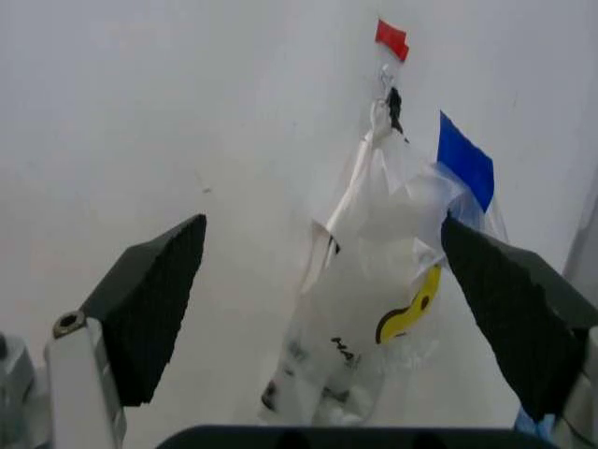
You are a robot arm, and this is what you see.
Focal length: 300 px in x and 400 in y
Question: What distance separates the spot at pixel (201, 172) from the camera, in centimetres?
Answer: I'd say 43.6 cm.

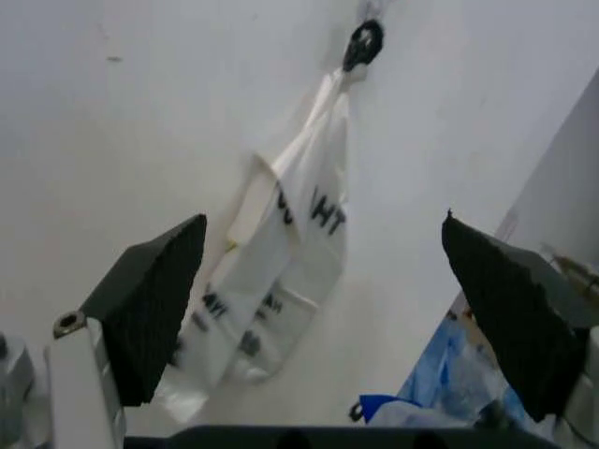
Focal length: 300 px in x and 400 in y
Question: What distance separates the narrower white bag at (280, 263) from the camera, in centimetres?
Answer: I'd say 43.0 cm.

